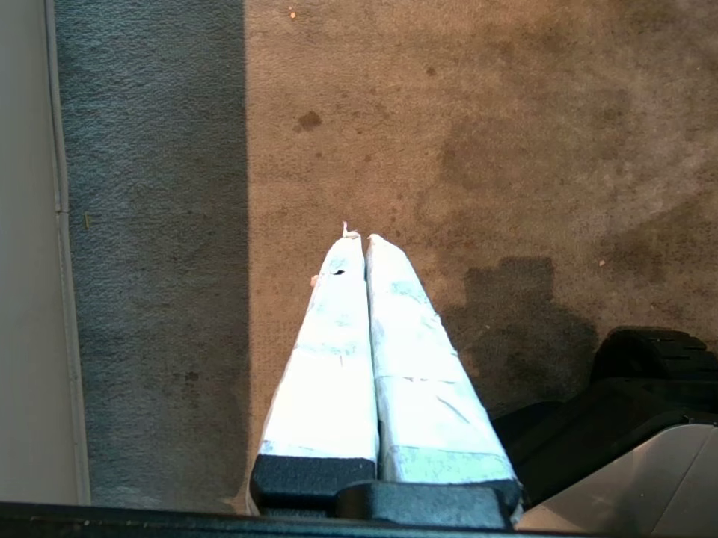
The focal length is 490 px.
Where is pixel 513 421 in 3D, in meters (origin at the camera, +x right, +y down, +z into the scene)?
(0.175, 0.175, 0.566)

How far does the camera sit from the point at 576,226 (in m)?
0.569

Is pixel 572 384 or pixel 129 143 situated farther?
pixel 572 384

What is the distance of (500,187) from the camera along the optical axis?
55.8cm

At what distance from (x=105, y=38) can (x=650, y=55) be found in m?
0.584

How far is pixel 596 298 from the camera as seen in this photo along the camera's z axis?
1.920 feet

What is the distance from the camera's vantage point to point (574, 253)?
0.575 metres

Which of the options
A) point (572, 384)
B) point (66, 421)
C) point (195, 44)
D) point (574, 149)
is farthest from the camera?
point (572, 384)

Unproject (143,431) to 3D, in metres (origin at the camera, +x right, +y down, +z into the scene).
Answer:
(-0.272, 0.206, 0.587)

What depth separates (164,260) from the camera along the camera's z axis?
21.74 inches

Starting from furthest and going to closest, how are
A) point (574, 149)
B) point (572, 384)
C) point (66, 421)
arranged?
point (572, 384) → point (574, 149) → point (66, 421)

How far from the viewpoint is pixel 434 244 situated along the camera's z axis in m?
0.566

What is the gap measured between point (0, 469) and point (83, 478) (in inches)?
6.24

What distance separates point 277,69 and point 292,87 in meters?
0.025

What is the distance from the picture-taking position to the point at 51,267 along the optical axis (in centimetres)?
36.1

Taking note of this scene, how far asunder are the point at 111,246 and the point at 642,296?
0.621m

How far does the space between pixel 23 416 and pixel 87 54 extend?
0.396m

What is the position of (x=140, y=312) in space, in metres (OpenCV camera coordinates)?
(-0.262, 0.053, 0.561)

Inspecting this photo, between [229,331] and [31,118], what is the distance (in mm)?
315

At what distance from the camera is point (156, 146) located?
530mm

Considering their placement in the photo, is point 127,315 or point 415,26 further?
point 127,315

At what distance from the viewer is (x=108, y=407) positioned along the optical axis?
579 mm

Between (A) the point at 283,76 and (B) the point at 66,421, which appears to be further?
(A) the point at 283,76
